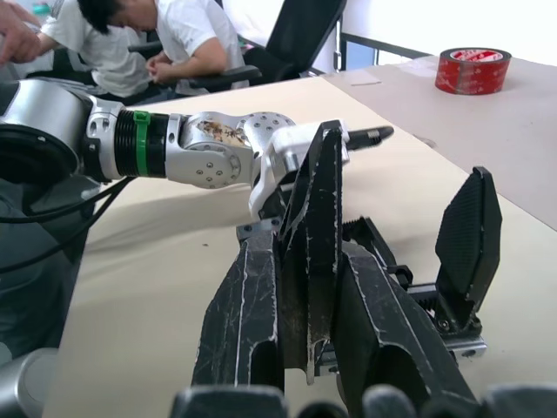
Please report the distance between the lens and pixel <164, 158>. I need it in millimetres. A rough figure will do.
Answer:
Roughly 287 mm
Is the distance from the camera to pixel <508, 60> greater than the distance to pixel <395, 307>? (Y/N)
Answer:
Y
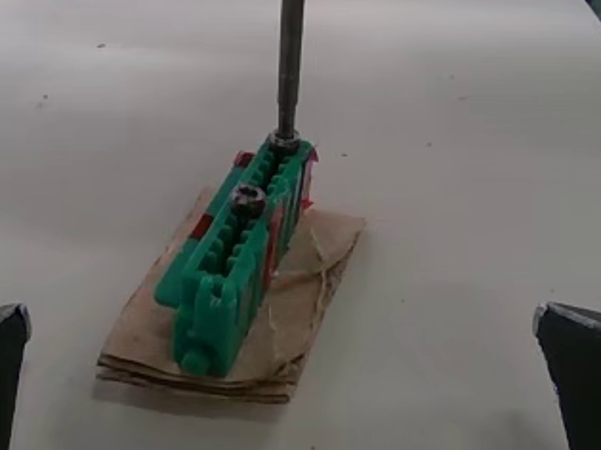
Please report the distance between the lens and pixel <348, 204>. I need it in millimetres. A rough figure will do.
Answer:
Roughly 145 mm
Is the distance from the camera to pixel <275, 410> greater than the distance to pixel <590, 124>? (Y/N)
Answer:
N
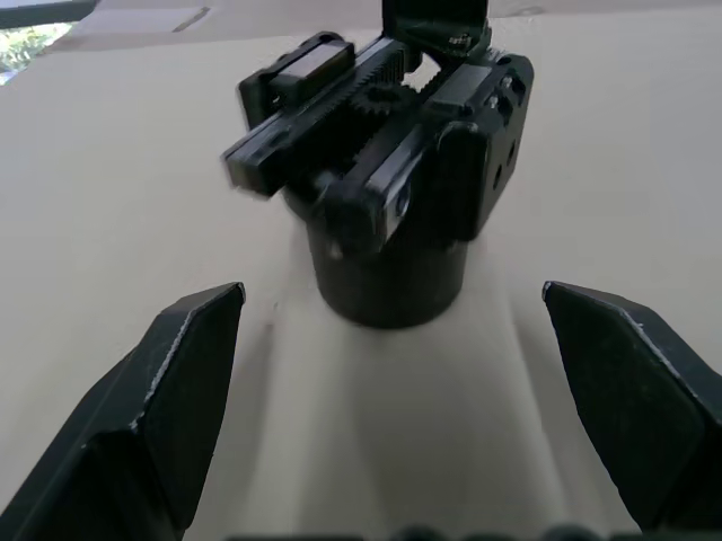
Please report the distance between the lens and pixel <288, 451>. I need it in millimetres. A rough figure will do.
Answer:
Roughly 109 mm
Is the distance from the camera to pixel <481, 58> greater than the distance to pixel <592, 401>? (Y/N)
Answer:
Y
